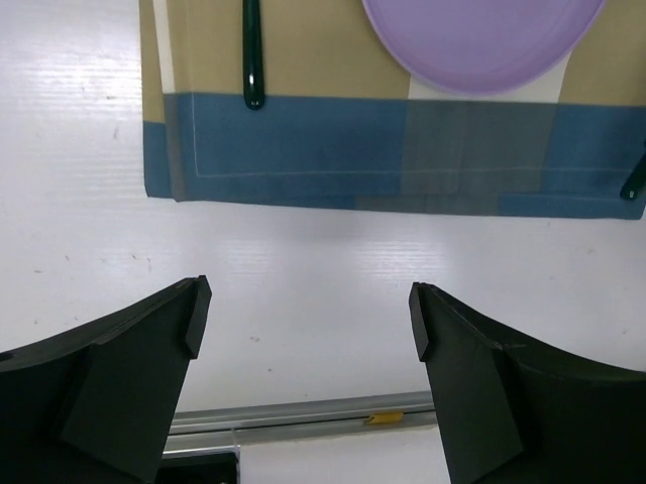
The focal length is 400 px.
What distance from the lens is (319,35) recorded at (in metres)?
0.29

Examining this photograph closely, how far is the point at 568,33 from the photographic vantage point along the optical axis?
30.1 centimetres

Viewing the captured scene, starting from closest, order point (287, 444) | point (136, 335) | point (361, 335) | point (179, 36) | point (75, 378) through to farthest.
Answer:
point (75, 378), point (136, 335), point (179, 36), point (361, 335), point (287, 444)

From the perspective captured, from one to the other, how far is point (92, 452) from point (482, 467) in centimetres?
8.5

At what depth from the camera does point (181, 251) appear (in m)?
0.33

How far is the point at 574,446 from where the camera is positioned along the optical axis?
0.06 m

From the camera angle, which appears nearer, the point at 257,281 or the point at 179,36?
the point at 179,36

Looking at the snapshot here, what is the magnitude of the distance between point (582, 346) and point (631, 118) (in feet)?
0.83

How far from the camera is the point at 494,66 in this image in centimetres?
31.1

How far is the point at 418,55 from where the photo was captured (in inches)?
11.76

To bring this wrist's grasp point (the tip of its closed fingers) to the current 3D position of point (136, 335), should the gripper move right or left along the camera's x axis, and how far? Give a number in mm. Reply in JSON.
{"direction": "left", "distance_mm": 41}

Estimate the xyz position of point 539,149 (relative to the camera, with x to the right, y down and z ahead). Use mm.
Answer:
(193, -86, 350)

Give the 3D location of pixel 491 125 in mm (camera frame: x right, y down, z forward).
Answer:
(143, -102, 335)

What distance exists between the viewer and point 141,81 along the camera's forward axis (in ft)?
0.92

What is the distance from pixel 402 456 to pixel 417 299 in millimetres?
394

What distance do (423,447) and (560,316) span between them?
0.712 feet

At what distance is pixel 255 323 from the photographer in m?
0.37

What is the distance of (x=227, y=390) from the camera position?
1.295 ft

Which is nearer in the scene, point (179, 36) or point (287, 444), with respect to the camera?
point (179, 36)

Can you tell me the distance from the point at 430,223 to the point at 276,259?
143mm

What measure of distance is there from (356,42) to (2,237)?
1.017 feet

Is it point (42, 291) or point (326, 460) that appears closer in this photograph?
point (42, 291)

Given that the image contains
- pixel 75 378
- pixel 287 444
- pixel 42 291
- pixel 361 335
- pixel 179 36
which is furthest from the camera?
pixel 287 444

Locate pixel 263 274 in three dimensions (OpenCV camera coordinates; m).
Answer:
(-0.053, 0.026, 0.353)

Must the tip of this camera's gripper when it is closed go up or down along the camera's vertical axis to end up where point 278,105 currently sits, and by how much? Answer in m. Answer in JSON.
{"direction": "up", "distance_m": 0.123}

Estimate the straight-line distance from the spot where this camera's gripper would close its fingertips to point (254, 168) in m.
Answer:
0.19

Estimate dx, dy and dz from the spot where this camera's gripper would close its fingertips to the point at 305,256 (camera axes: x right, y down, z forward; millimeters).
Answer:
(-10, -7, 204)
